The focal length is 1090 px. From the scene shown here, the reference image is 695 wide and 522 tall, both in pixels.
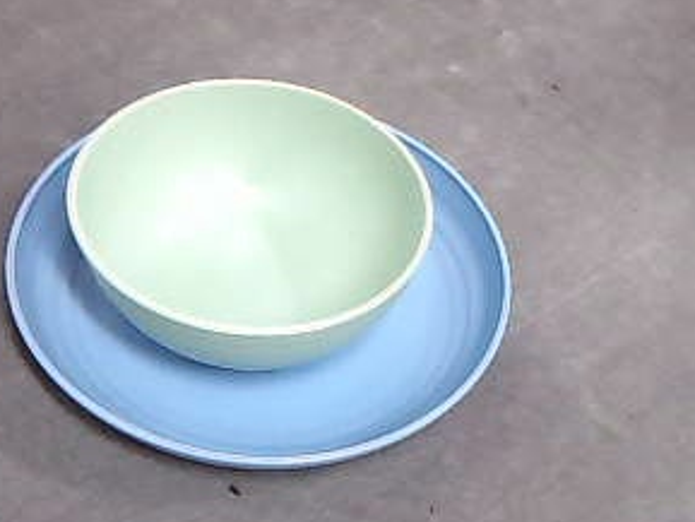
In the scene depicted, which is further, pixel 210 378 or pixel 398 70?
pixel 398 70

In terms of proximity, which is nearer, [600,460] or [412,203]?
[600,460]

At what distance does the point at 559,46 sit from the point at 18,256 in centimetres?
32.3

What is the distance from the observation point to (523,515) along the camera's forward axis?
1.348 ft

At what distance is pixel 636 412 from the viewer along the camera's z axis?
1.473 ft

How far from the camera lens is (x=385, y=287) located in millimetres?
442

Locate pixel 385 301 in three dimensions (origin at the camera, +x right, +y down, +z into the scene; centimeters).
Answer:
(1.5, 1.6, 41.8)

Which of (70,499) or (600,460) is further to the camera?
(600,460)

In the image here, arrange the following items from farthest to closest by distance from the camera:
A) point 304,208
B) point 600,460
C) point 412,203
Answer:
1. point 304,208
2. point 412,203
3. point 600,460

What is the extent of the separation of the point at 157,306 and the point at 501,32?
0.992ft

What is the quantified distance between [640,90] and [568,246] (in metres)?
0.137

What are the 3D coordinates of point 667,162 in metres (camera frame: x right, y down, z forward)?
(0.166, -0.052, 0.560)

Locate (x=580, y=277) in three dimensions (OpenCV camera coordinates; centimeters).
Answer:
(10.8, 0.7, 49.8)

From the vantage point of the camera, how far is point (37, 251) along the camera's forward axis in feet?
1.499

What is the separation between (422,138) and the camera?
1.809 ft

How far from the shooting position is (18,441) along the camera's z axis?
0.415 m

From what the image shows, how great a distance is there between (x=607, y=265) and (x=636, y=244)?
2.3cm

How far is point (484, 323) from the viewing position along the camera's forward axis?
0.456 metres

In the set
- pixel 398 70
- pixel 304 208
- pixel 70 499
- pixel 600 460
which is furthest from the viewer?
pixel 398 70

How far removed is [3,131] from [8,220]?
0.056 metres

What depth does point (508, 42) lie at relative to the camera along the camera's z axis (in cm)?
61.4

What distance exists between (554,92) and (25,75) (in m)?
0.264

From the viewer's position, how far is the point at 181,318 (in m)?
0.401
